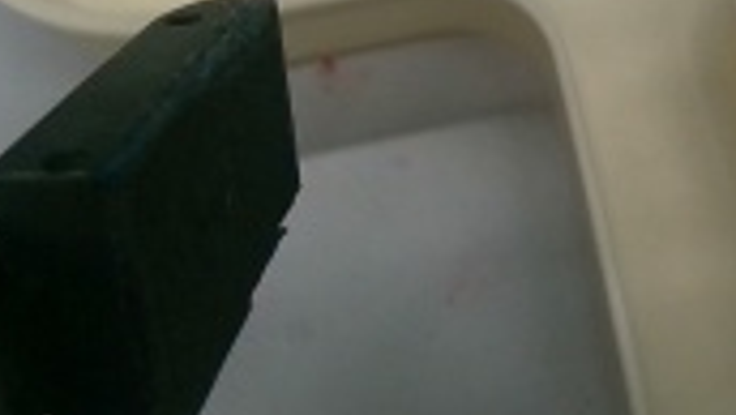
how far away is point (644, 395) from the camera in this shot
111 millimeters.
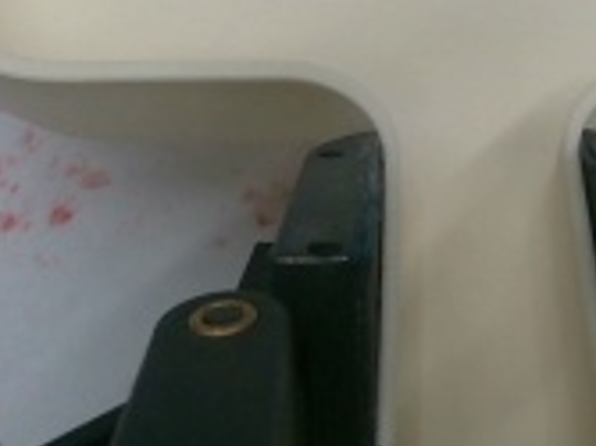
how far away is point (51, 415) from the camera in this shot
152 millimeters.
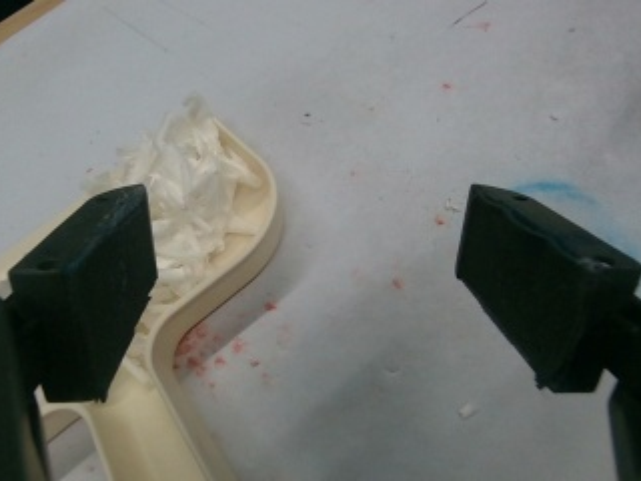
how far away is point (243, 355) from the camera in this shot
149 millimeters.
